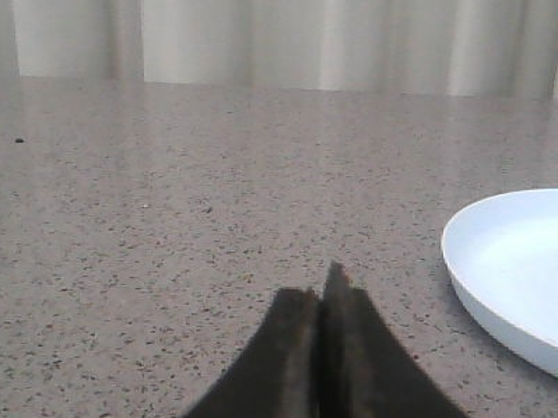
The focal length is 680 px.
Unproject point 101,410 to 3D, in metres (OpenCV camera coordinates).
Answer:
(-0.061, 0.069, 0.245)

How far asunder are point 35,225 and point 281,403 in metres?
0.333

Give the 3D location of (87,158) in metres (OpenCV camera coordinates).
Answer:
(-0.133, -0.035, 0.489)

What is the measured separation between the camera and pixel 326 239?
371 millimetres

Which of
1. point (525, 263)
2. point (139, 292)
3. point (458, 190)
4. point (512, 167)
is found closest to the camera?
point (139, 292)

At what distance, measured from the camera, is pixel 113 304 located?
1.018 feet

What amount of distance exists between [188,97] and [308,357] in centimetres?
58.8

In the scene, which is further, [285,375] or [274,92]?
[274,92]

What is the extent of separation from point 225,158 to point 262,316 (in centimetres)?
21.3

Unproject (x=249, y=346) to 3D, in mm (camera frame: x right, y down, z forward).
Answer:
(-4, 19, 98)

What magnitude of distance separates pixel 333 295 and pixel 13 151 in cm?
43.4

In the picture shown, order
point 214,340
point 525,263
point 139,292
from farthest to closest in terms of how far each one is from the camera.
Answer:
1. point 525,263
2. point 139,292
3. point 214,340

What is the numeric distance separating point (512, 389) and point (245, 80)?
1.736 ft

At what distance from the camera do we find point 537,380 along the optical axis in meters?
0.259

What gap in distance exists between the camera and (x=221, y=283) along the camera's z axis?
0.326 meters

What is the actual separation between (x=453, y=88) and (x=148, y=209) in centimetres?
40.0

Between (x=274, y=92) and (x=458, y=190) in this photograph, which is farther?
(x=274, y=92)

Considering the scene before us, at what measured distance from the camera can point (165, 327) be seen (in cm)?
29.2

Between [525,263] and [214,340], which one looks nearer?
[214,340]

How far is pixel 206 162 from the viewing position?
48.3 cm

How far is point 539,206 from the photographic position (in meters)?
0.382

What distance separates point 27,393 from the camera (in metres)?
0.254

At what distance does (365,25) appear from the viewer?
0.681 metres
